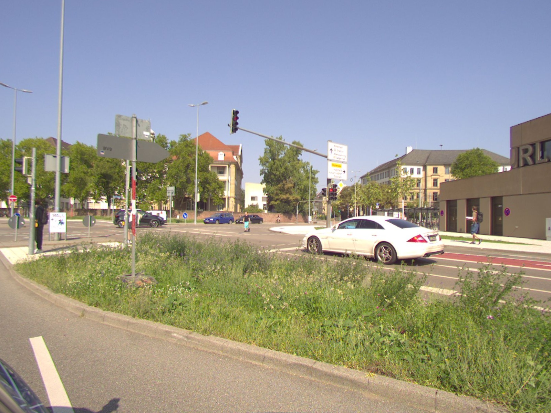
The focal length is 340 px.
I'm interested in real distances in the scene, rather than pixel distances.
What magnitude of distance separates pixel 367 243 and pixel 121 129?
25.0 ft

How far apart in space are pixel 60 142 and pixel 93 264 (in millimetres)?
10594

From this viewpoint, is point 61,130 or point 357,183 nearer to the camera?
point 61,130

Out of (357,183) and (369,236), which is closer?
(369,236)

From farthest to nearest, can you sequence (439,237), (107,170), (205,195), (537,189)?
(205,195), (107,170), (537,189), (439,237)

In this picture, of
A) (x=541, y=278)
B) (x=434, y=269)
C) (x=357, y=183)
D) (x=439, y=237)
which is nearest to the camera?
(x=541, y=278)

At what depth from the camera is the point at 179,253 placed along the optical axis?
815 centimetres

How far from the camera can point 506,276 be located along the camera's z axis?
330 inches

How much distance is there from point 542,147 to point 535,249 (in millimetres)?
10285

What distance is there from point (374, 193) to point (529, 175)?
40.5ft

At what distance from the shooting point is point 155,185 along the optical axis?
72.7 m

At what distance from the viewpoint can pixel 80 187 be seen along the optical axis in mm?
74815

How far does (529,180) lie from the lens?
22.0 meters

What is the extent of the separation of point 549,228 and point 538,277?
15236 mm

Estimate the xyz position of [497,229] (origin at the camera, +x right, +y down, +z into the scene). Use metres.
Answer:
(16.28, 1.63, 24.95)

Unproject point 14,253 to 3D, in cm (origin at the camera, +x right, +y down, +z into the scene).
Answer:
(-921, 161, 1230)

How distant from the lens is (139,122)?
574 centimetres

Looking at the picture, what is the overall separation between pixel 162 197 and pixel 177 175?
6.30m

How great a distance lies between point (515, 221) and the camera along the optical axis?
75.8ft

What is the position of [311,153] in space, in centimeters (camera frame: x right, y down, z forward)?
(227, -329, 2184)

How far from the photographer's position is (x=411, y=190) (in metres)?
25.3

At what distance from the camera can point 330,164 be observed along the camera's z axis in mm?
22280

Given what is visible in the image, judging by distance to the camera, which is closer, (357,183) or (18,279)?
(18,279)
